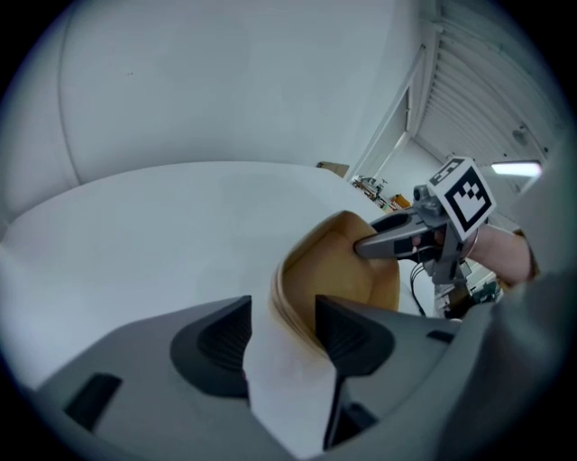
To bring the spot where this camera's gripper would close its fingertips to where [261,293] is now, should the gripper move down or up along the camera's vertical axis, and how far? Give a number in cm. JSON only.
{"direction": "down", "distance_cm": 2.3}

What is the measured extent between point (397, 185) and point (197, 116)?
543.1cm

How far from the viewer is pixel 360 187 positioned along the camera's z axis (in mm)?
2045

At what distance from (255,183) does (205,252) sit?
199 millimetres

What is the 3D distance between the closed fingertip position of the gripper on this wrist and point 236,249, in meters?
0.10

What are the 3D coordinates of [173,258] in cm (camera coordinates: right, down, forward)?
(-13.8, 3.6, 13.4)

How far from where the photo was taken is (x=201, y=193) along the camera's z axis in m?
0.22

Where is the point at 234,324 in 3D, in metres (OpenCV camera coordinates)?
(-0.032, 0.058, 0.069)

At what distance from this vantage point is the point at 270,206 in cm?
26.1

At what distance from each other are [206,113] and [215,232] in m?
0.34

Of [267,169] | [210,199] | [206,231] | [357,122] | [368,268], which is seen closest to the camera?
[368,268]

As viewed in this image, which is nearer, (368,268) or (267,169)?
(368,268)

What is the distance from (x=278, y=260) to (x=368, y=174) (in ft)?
13.47

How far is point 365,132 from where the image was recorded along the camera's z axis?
3.143ft

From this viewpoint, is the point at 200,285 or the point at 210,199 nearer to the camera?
the point at 200,285

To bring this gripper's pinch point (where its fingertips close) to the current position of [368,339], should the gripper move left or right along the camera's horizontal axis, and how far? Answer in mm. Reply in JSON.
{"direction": "right", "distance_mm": 28}

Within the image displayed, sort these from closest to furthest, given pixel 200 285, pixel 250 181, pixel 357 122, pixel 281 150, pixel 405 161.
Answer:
pixel 200 285
pixel 250 181
pixel 281 150
pixel 357 122
pixel 405 161

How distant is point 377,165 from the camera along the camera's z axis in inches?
127.74

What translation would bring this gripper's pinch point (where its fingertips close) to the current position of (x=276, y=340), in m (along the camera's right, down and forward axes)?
(-0.020, 0.066, 0.011)

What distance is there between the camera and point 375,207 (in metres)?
0.49

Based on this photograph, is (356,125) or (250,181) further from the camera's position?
(356,125)

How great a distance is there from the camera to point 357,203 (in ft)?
1.45

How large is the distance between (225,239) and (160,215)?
111 mm

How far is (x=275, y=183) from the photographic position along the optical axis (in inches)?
12.93

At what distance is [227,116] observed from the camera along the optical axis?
0.31 meters

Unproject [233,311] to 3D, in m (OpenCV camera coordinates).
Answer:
(-0.031, 0.049, 0.069)

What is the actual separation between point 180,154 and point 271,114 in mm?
329
